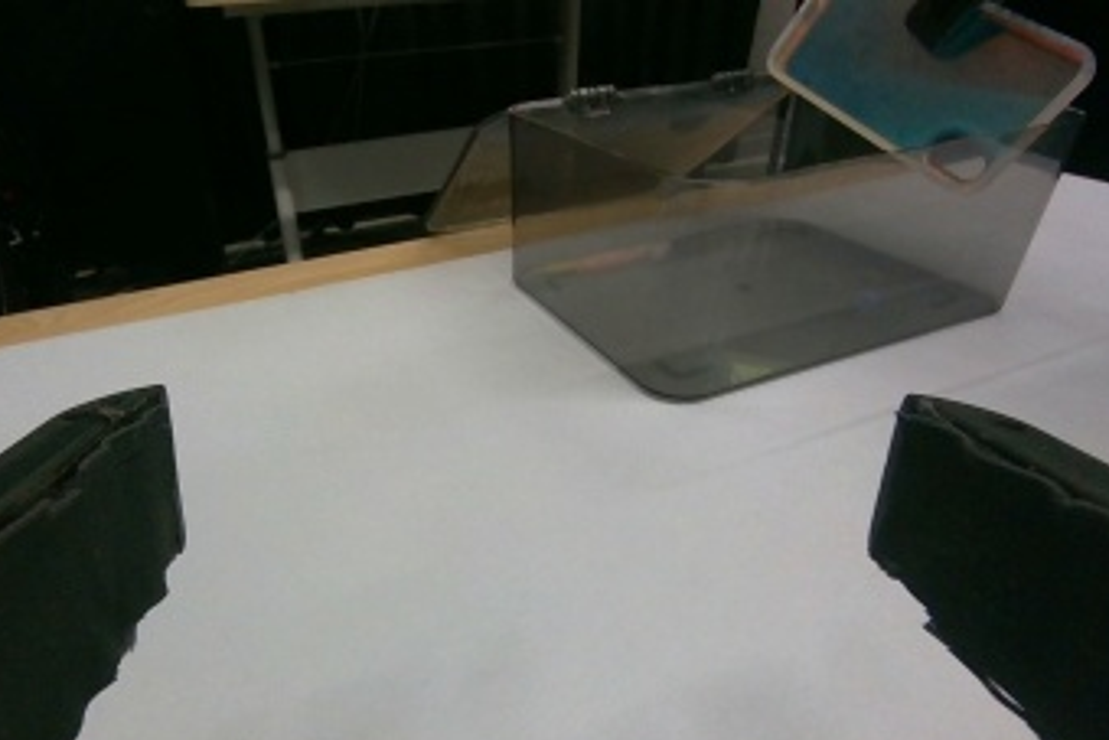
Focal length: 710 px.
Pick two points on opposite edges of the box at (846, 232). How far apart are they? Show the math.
True size ≈ 25.3 cm
Endpoints: (516, 240), (1031, 229)
Size in pixels = √((1031 - 516)² + (240 - 229)²) = 515 px
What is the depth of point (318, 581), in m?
0.236
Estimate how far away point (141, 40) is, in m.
1.400
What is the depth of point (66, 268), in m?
1.775
